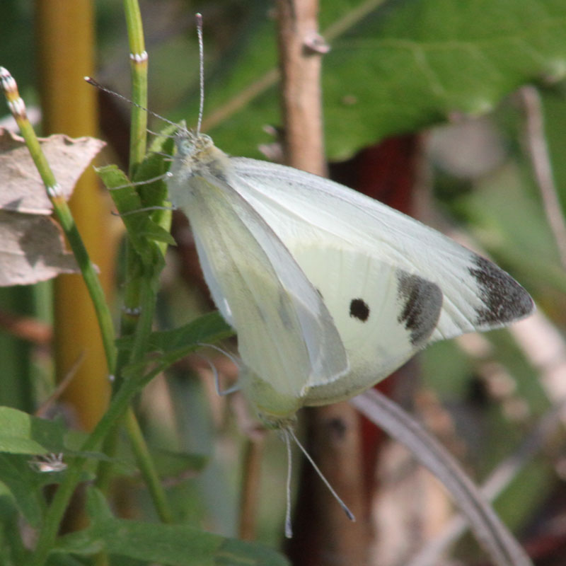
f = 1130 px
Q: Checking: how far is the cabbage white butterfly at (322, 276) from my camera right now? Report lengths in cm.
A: 8.7 centimeters
